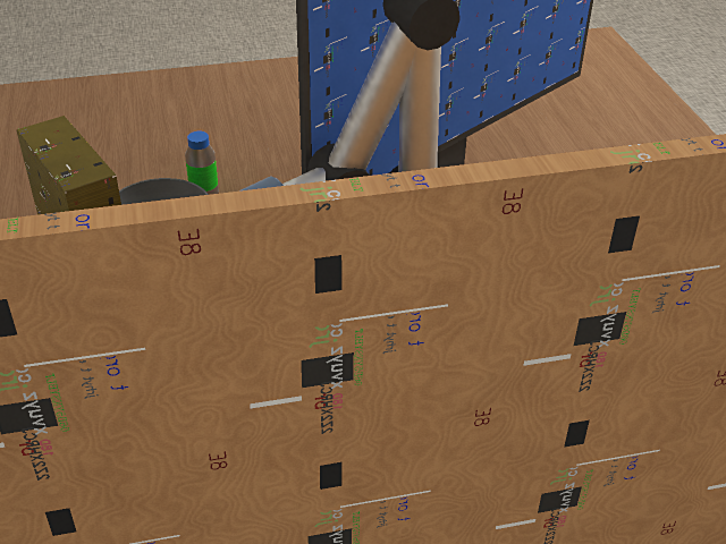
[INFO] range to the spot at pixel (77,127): 5.1ft.
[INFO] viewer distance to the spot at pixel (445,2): 3.0ft.
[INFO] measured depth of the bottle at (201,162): 4.5ft.
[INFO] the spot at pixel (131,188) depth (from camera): 4.5ft.
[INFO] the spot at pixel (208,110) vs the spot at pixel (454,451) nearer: The spot at pixel (454,451).
